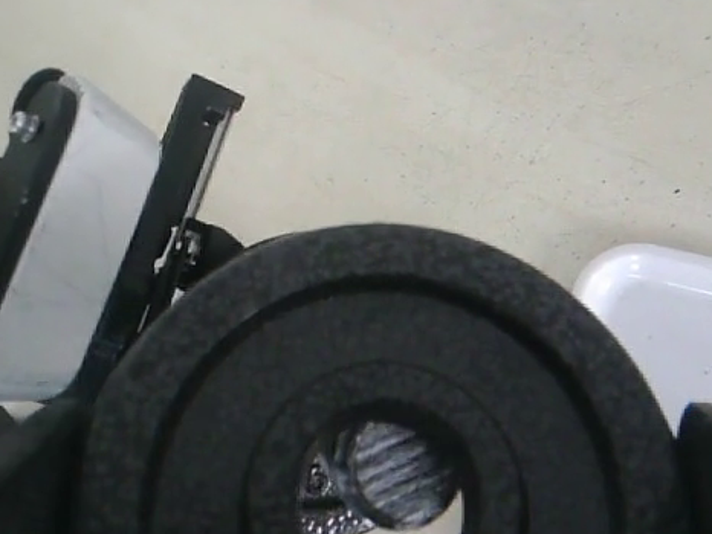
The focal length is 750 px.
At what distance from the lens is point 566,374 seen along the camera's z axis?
9.6cm

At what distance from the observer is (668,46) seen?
0.402m

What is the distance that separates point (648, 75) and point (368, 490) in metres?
0.372

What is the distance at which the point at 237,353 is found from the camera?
0.310 ft

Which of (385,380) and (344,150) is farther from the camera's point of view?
(344,150)

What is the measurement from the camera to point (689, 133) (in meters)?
0.384

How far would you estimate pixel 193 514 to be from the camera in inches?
3.50

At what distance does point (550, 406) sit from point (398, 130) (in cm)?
39.2

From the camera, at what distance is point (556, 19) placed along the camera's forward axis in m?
0.438

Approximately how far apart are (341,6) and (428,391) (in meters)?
0.471

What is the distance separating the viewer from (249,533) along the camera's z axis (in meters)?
0.088

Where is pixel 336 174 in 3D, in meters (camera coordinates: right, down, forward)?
(-0.012, -0.060, 0.487)

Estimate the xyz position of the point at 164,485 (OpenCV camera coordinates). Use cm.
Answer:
(-2.2, 2.6, 9.0)

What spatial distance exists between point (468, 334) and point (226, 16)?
1.732 feet

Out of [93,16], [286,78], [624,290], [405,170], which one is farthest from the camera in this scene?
[93,16]

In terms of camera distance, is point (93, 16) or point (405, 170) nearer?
point (405, 170)

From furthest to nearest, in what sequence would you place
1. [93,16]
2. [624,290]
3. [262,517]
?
1. [93,16]
2. [624,290]
3. [262,517]

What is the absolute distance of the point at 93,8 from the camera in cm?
65.3

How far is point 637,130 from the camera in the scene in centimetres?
39.8

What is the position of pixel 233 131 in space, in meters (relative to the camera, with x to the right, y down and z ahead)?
(-0.088, -0.097, 0.540)

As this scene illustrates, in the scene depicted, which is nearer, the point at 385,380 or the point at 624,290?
the point at 385,380
